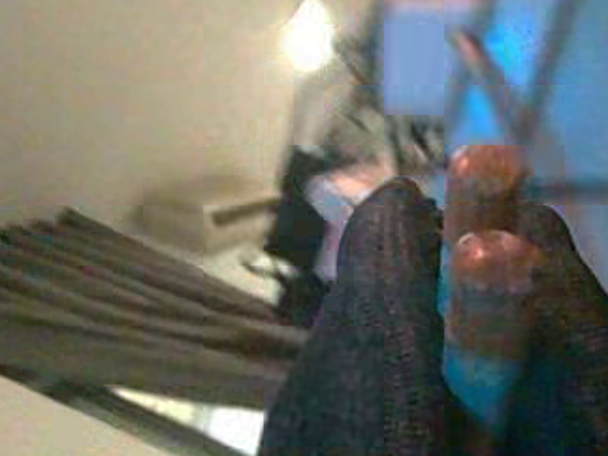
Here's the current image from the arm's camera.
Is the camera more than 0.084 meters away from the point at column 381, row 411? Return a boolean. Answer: false
